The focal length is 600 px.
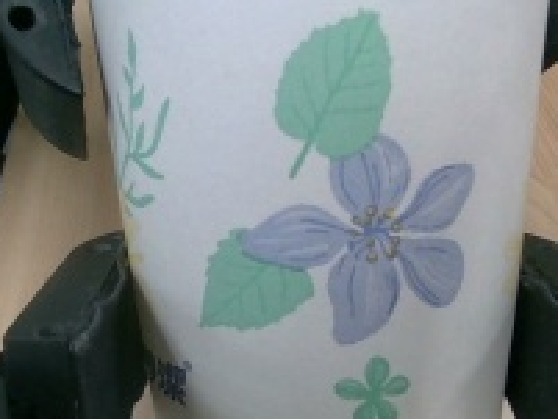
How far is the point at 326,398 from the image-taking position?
0.075 m

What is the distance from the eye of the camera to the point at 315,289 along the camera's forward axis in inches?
2.79

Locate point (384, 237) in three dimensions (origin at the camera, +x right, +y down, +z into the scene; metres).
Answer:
(0.012, 0.003, 0.069)

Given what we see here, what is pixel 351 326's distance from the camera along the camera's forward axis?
0.072m

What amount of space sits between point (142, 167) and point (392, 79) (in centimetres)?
3.1

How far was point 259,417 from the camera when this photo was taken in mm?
77

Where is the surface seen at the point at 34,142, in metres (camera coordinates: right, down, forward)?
(-0.137, -0.037, 0.336)

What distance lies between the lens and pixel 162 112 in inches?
2.73

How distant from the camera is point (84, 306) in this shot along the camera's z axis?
7.2 cm

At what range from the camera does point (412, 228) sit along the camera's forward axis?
7.0cm

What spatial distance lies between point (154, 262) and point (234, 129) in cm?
2.2

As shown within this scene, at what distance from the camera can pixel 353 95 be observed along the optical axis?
2.55 inches

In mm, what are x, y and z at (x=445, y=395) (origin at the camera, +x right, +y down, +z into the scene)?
(22, 24, 78)

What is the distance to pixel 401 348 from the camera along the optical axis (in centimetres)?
7.4

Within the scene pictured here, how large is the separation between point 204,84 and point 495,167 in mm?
35

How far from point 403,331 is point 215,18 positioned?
0.138 ft
